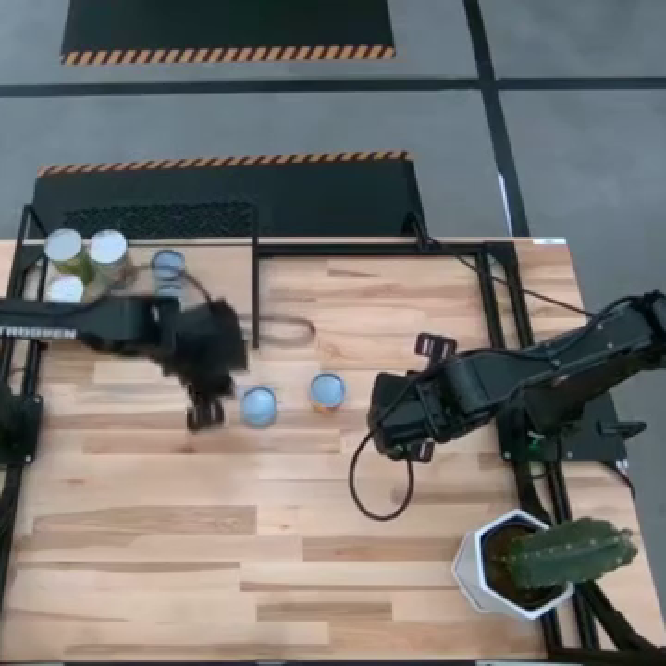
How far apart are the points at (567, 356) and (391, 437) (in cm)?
21.6
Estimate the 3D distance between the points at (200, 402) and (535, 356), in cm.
43.4
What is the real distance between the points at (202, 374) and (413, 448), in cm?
31.6
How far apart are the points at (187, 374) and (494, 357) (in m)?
0.402
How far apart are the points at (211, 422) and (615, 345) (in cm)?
49.8
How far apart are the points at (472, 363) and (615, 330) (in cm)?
15.3
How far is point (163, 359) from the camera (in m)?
0.785
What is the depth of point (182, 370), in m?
0.816
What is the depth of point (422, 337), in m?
0.830
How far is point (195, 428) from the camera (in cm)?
82.7
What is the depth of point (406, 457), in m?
0.831
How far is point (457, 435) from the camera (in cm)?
67.7
